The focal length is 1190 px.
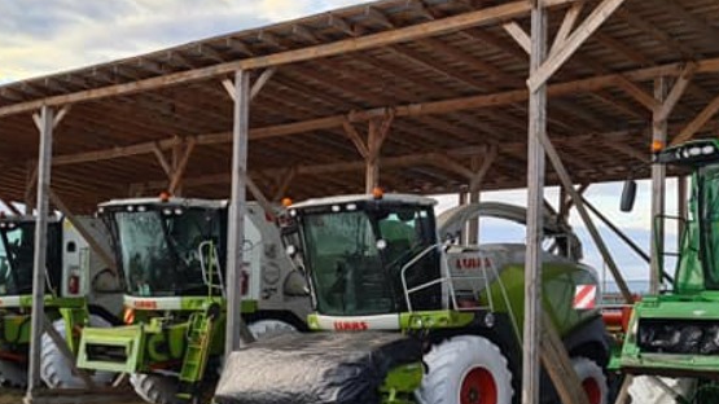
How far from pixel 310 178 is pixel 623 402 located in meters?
13.1

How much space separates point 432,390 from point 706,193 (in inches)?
129

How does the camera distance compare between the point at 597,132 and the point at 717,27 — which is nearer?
the point at 717,27

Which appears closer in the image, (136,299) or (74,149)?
(136,299)

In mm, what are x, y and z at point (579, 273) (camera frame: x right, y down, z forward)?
(2586, 848, 13875)

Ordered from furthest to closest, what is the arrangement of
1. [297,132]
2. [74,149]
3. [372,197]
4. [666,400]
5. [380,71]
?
1. [74,149]
2. [297,132]
3. [380,71]
4. [372,197]
5. [666,400]

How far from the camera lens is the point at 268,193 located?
24152 mm

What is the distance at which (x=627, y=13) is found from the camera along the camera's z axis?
11562 millimetres

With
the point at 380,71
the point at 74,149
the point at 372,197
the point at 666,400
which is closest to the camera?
the point at 666,400

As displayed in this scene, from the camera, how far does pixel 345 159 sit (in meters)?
21.5

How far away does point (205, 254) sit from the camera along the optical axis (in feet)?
52.8

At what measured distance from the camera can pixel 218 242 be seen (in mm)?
16289

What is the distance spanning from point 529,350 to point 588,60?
400 cm

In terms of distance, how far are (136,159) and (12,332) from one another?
4.88m

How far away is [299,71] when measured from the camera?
597 inches

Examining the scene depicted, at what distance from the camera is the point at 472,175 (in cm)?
1976

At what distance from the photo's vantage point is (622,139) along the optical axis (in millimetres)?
16823

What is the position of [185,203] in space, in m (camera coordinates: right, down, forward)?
(-2.26, 0.02, 16.08)

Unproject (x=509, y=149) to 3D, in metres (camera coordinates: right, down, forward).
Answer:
(2.39, -0.84, 18.92)

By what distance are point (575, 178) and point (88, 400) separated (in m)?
9.05

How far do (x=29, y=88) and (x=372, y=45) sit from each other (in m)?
6.73

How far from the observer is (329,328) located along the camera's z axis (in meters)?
12.7

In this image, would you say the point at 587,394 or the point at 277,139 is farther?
the point at 277,139
